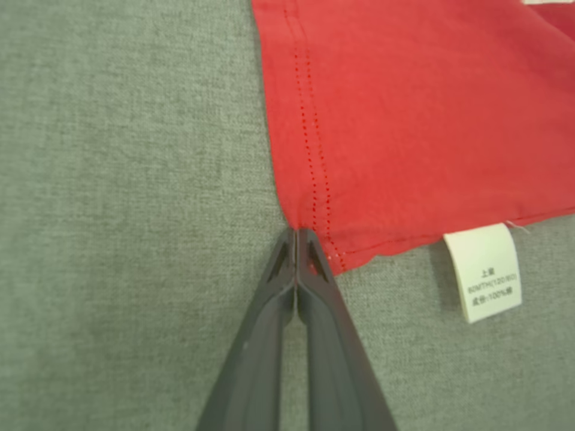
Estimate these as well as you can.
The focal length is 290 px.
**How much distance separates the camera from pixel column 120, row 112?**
Roughly 8.5 cm from the viewpoint.

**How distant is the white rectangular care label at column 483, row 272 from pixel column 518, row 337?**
About 4.3 cm apart.

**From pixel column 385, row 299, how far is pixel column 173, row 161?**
About 8.3 cm apart.

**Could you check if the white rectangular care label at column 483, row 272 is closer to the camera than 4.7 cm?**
No.

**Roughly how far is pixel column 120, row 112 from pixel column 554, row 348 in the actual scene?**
That's roughly 19.2 cm.

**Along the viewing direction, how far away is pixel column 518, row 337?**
Close to 11.7 cm.

